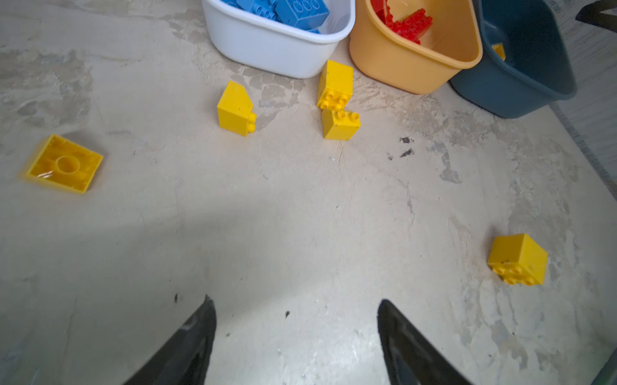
**Which way would a fan aimed from the light blue lego @ [300, 13] at the square yellow brick @ [517, 260] push the air, right or left as seen by the camera?**
right

**If rows were numbered upward starting from the bottom edge, which of the square yellow brick @ [517, 260] or the light blue lego @ [300, 13] would be in a higher-numbered row?**
the light blue lego

**Suppose a robot labels objects in order along a horizontal pass, and the light blue lego @ [300, 13] gets an earlier label than the square yellow brick @ [517, 260]. Did it start at the left or right?**
left

